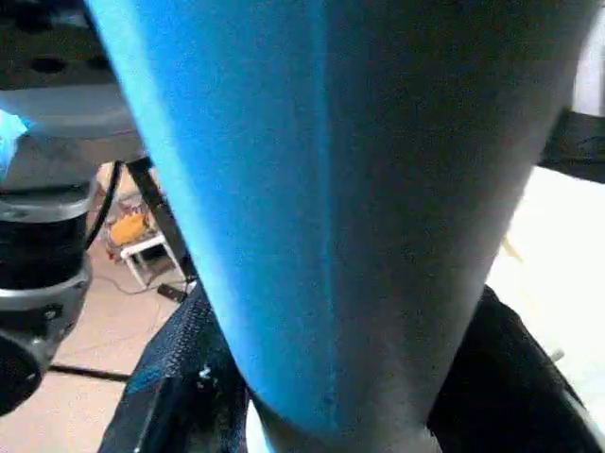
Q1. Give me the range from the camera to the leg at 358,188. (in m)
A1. 0.041m.

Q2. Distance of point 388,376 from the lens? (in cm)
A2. 6.1cm.

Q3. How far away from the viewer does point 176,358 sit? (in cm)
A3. 6.7cm.

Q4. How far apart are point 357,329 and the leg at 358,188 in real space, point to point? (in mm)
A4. 23mm.

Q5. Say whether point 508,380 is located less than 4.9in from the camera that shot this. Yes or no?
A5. Yes.

